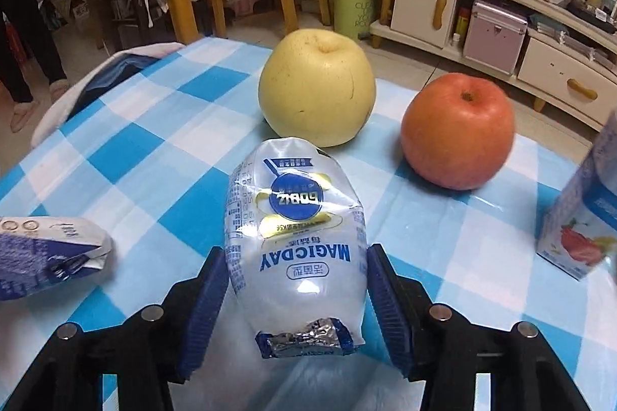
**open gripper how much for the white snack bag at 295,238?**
Roughly 55 mm.

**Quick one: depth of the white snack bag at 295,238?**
Roughly 111 mm.

